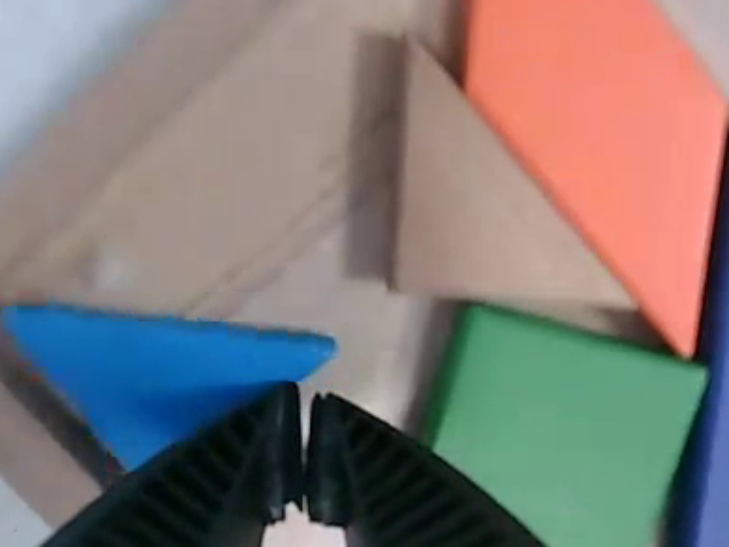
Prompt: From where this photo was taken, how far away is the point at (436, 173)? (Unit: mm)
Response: 115 mm

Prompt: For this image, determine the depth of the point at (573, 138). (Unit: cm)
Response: 11.3 cm

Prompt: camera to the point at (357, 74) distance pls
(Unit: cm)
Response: 11.6 cm

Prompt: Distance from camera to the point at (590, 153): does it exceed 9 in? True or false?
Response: false

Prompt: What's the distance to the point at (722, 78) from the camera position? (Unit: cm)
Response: 11.3 cm

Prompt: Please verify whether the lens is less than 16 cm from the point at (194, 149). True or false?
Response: true

